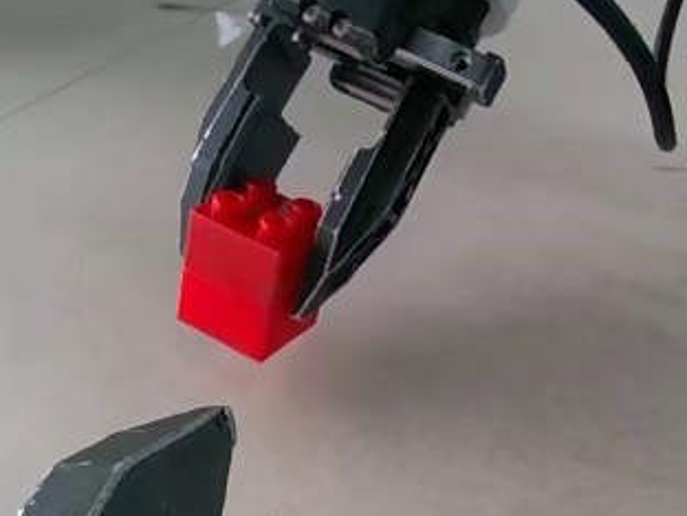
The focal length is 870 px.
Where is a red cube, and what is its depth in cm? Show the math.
Location: (252, 270)
Opposite edges: (241, 354), (257, 183)
Span in the image = √((257 − 241)² + (354 − 183)²) = 172 px
Actual span ≈ 5.2 cm
Distance from the camera = focal length × actual span ÷ span in the image = 870 × 5.2 ÷ 172 = 26.3 cm
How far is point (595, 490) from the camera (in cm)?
25.3
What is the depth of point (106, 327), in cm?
28.1
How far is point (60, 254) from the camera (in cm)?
30.9
